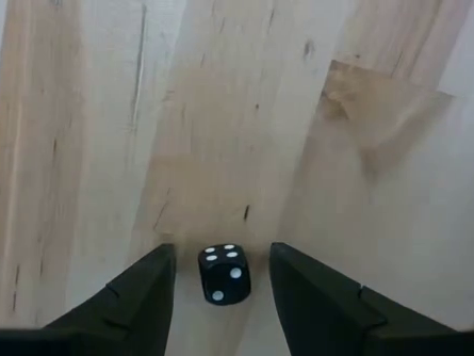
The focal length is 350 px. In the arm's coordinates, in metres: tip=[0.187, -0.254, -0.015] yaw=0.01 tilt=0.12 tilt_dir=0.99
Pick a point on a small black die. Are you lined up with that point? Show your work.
Small black die: pixel (223, 276)
Where the gripper would land: (225, 254)
Error right in the image ≈ -0.002 m
Error up in the image ≈ -0.005 m
Image right, in the arm's axes = (cos(yaw), sin(yaw)) = (cos(0.01), sin(0.01)) = (1.000, 0.010)
Image up, in the arm's axes = (-sin(yaw), cos(yaw)) = (-0.010, 1.000)
Move = error right · image right + error up · image up = -0.002 · (1.000, 0.010) + (-0.005) · (-0.010, 1.000) = (-0.002, -0.005) m
Goal = tip + move = (0.187, -0.254) + (-0.002, -0.005) = (0.185, -0.259) m
Length of the move = √((-0.002)² + (-0.005)²) = 0.005 m
Lined up (within 0.02 m)? 0.005 < 0.02, so yes
